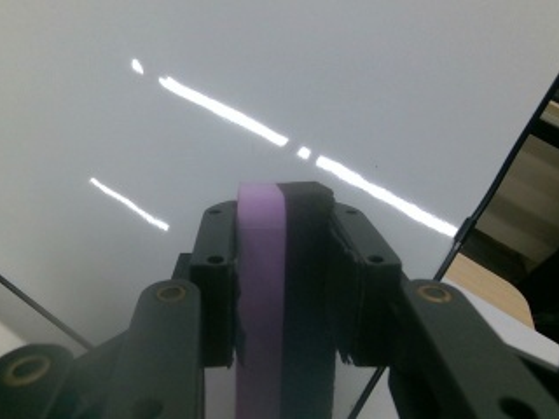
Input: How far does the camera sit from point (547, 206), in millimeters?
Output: 1343 mm
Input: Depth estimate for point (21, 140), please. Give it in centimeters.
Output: 18.6 cm
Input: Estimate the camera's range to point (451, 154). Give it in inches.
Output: 7.1 in
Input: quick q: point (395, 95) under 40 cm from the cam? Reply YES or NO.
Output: YES
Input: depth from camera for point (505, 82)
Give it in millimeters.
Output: 183 mm
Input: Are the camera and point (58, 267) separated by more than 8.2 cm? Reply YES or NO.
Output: YES
